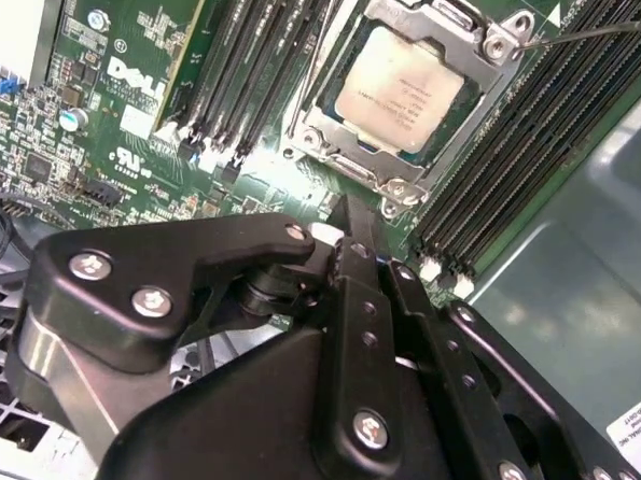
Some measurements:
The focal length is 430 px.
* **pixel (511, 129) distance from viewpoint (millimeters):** 189
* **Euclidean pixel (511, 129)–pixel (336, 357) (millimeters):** 156
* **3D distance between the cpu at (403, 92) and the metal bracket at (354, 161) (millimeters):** 37
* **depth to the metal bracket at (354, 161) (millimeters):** 196
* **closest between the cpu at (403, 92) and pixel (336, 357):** pixel (336, 357)
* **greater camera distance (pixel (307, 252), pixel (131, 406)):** pixel (307, 252)
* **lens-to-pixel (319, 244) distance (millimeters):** 133
